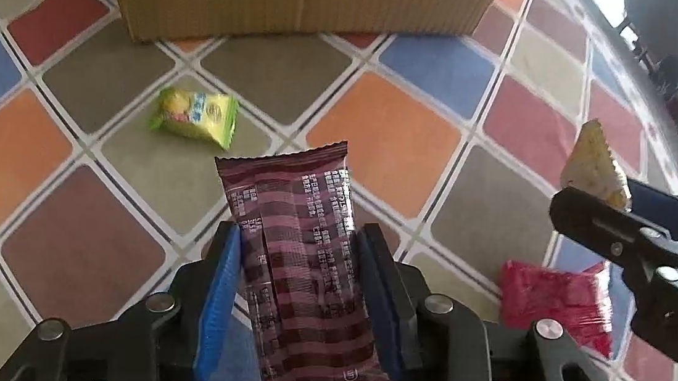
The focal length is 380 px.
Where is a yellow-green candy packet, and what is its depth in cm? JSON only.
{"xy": [187, 114], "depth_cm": 17.1}
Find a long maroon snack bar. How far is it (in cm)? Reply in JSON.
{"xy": [290, 203], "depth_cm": 12.5}
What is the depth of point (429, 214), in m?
0.173
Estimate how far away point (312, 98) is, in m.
0.202
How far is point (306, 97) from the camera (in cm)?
20.3
